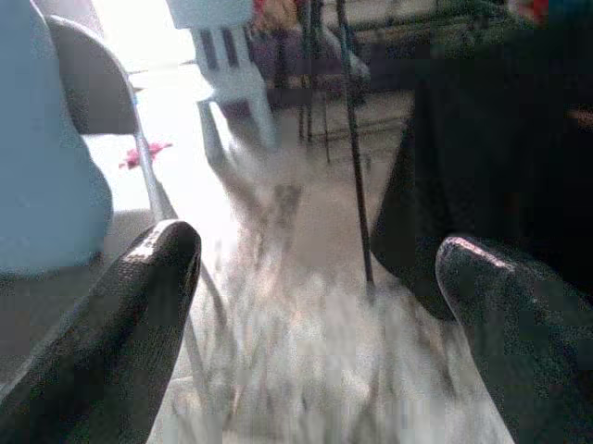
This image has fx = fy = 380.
How far away does point (261, 227) sit from the point where this was shot? Report lengths in meters. 1.215m
How far away does point (414, 99) sit from the point where this was shot? Report lengths in meters. 0.438m
How far away does point (80, 175) sit from the point where this was shot? Report lengths in meters. 0.559m
How far away does point (553, 340) sit from the point where this was shot? Report lengths in meters. 0.061m
How far away does point (66, 171) sit from the point where this was shot? Report lengths in meters. 0.547m
How far away does point (132, 363) sit from the point where this was shot? Report lengths in meters. 0.063m
Judging from the image, how far is point (66, 171) from point (414, 99)? Report lengths in meters. 0.497m
